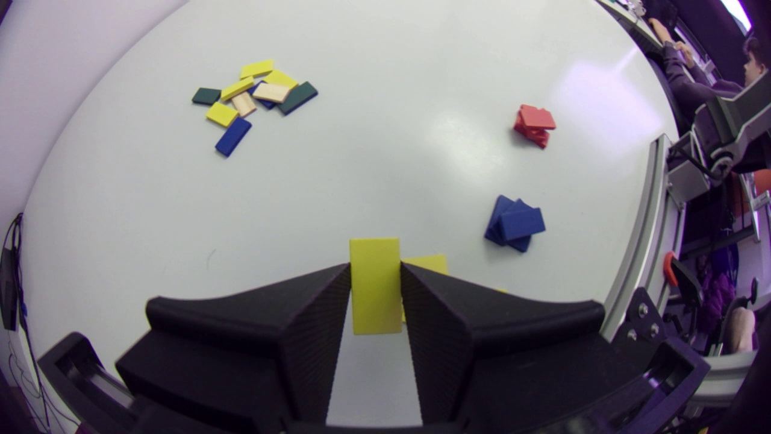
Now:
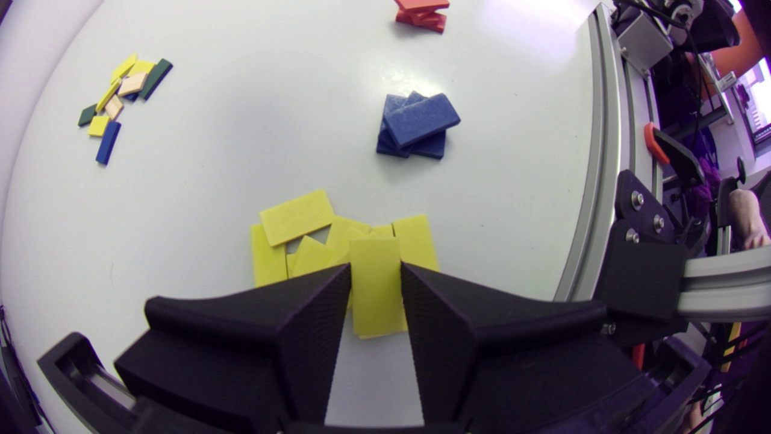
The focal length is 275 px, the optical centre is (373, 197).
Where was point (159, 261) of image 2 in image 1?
[274, 267]
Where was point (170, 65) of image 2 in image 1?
[315, 92]
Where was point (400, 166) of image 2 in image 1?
[496, 250]
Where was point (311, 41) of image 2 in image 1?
[449, 125]
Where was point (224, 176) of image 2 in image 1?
[362, 218]
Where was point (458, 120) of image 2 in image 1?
[543, 230]
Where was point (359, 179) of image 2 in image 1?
[467, 253]
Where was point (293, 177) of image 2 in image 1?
[421, 238]
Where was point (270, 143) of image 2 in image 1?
[407, 204]
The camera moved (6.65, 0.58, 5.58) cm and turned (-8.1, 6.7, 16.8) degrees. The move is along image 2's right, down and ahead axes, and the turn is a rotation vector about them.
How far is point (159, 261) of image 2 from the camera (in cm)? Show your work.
In image 1: (274, 267)
Lens distortion: too large to triangulate
Depth by eye ≈ 15.1 cm
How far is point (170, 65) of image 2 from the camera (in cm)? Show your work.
In image 1: (315, 92)
Lens distortion: too large to triangulate
Depth by eye ≈ 18.1 cm
